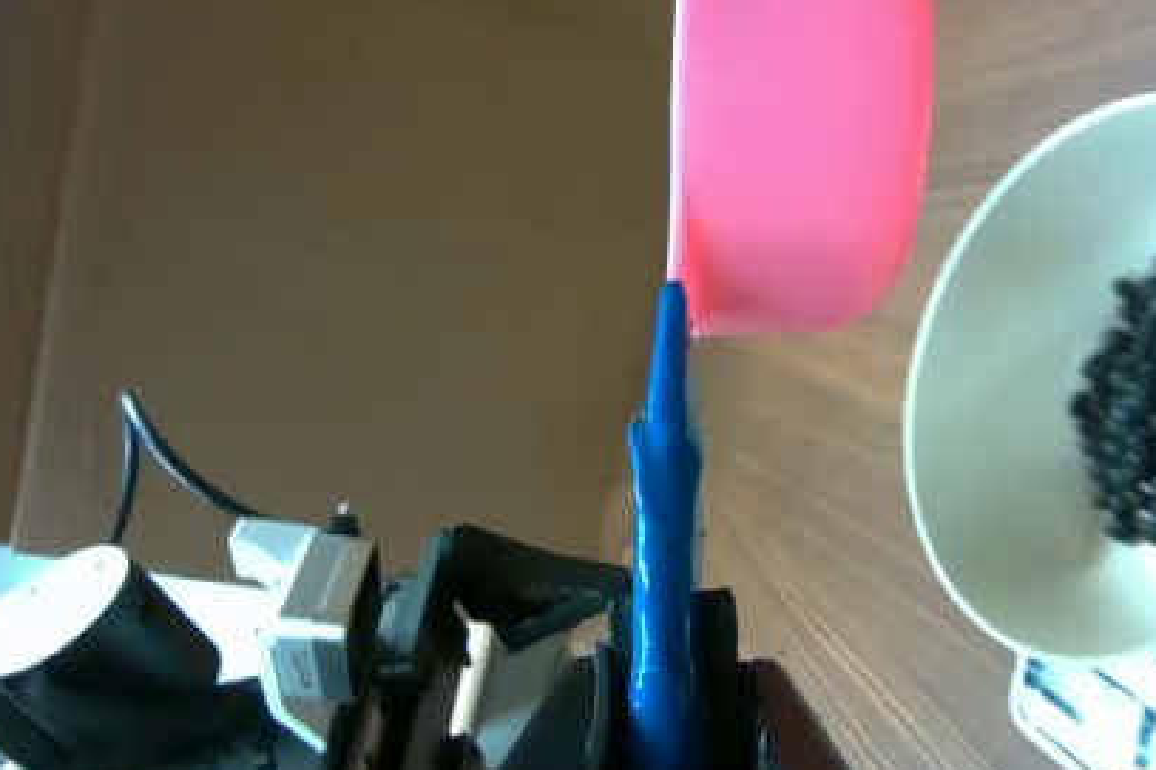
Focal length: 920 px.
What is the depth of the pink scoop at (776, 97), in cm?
12.6
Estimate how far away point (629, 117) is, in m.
0.979
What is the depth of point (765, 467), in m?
0.692
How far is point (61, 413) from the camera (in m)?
0.881
